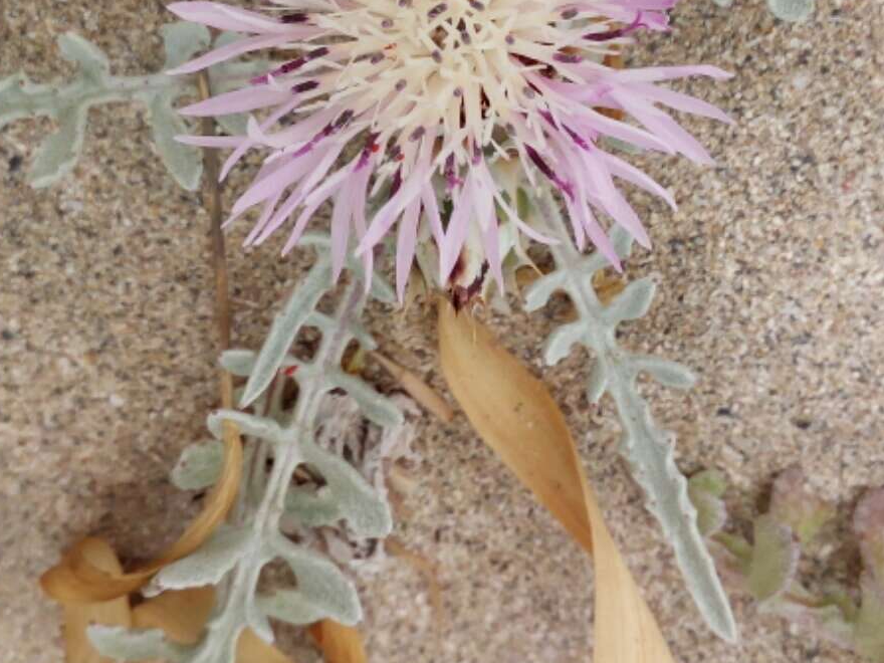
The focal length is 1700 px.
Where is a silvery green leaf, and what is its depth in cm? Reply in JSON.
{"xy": [631, 405], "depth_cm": 16.7}
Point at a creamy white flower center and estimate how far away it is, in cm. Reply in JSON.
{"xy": [447, 25], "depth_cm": 14.1}
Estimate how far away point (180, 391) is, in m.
0.18
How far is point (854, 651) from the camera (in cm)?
18.7
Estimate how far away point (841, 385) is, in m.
0.18
